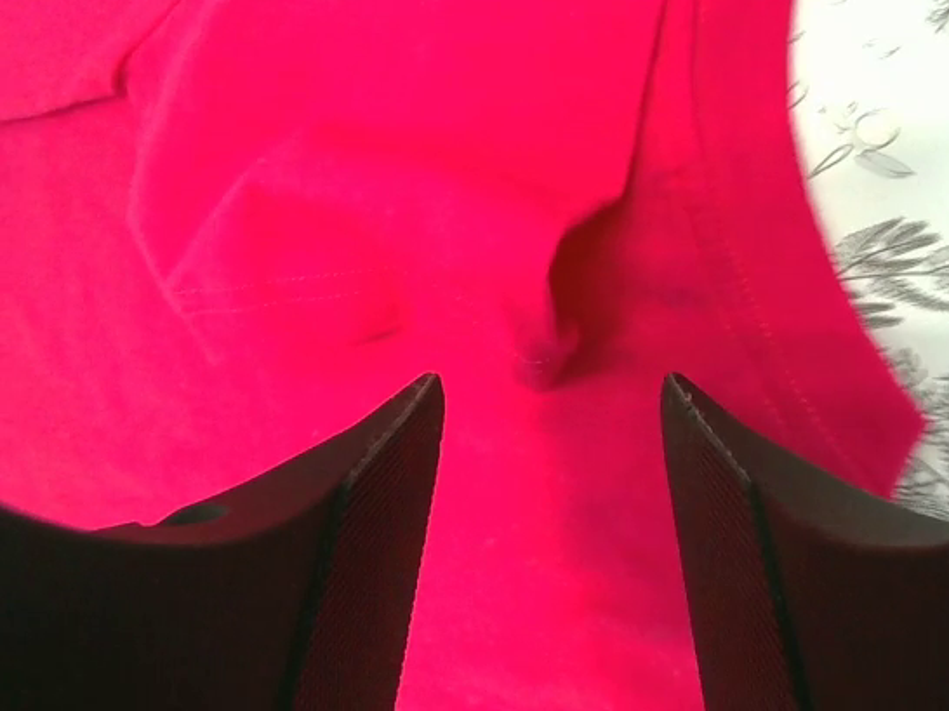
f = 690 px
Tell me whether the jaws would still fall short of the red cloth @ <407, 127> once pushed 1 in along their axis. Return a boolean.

true

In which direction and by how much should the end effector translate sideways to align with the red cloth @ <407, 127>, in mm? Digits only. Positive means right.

-40

